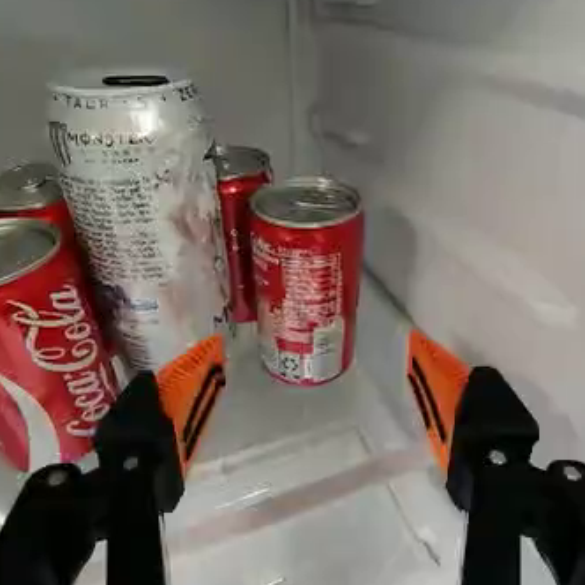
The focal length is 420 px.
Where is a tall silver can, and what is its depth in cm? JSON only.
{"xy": [129, 131], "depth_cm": 15.8}
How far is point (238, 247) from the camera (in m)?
0.231
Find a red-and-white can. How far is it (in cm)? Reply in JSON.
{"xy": [305, 215], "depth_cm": 19.4}
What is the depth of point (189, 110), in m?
0.173
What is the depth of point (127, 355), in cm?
20.8
